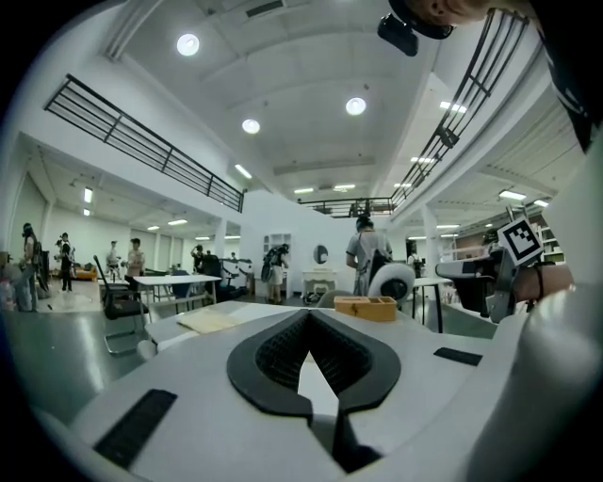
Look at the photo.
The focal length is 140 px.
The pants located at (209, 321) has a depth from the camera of 54.4 cm.
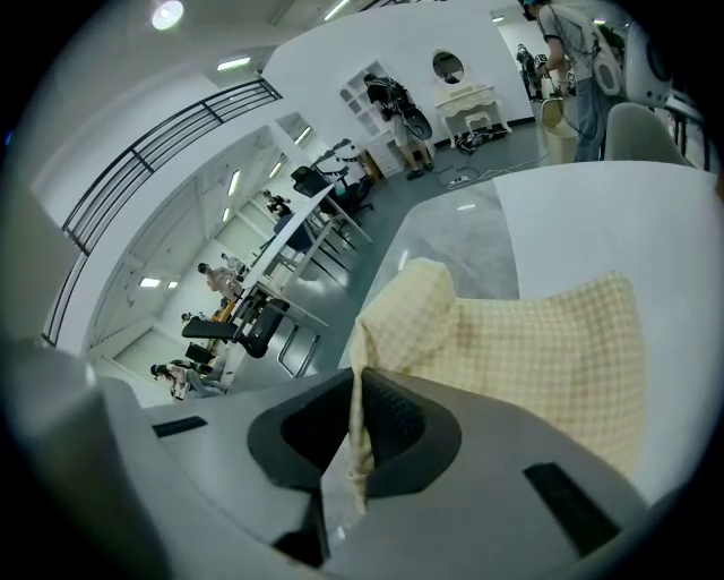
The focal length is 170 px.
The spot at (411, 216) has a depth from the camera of 36.2 cm.
